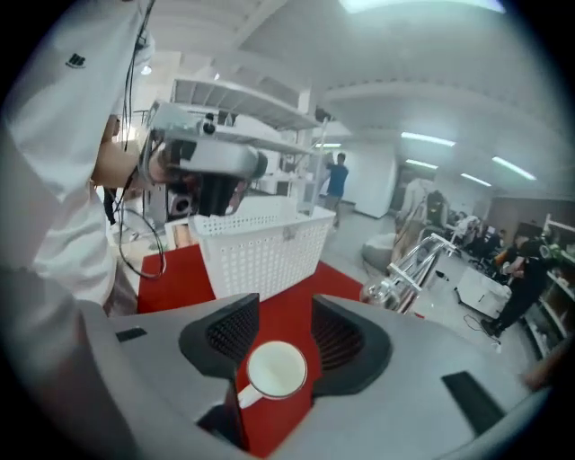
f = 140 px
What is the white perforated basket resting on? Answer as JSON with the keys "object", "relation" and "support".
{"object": "white perforated basket", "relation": "on", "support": "red surface"}
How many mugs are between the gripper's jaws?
One.
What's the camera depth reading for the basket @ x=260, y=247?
about 10.1 inches
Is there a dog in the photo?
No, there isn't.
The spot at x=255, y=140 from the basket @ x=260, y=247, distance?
about 65.0 inches
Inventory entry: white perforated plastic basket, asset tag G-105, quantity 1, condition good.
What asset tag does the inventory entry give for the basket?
G-105
